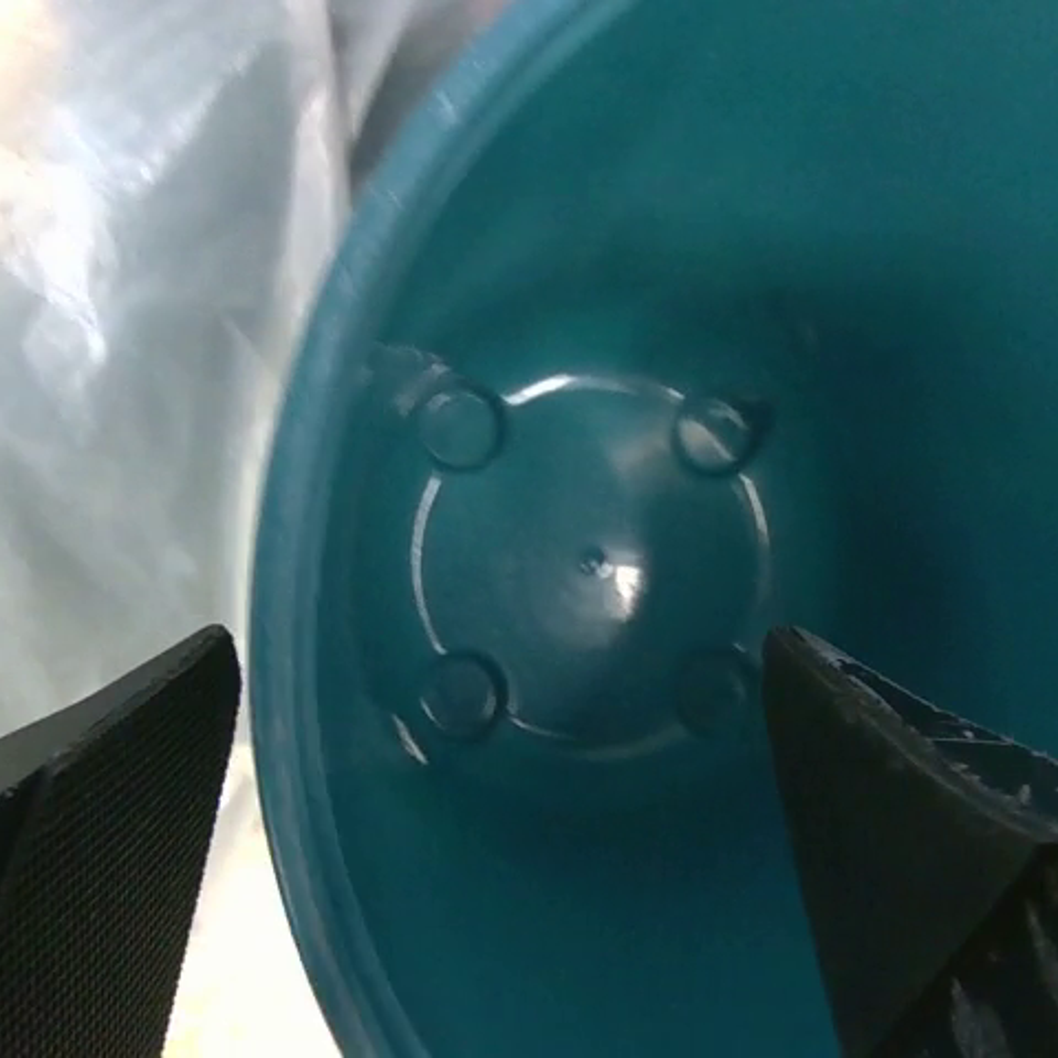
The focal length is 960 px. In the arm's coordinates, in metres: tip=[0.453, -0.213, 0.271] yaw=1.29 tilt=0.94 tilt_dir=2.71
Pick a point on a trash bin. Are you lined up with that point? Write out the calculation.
Trash bin: at (871, 309)
Spot straight below the gripper: (457, 637)
Gap right in the image ≈ 0.071 m
Gap up in the image ≈ 0.061 m
Image right, in the arm's axes = (cos(yaw), sin(yaw)) = (cos(1.29), sin(1.29)) = (0.277, 0.961)
Image up, in the arm's axes = (-sin(yaw), cos(yaw)) = (-0.961, 0.277)
Move = gap right × image right + gap up × image up = 0.071 × (0.277, 0.961) + 0.061 × (-0.961, 0.277) = (-0.039, 0.085) m
Target = tip + move = (0.453, -0.213) + (-0.039, 0.085) = (0.414, -0.128) m
Length of the move = √((-0.039)² + 0.085²) = 0.094 m
Lined up (within 0.02 m)? 0.094 ≥ 0.02, so no
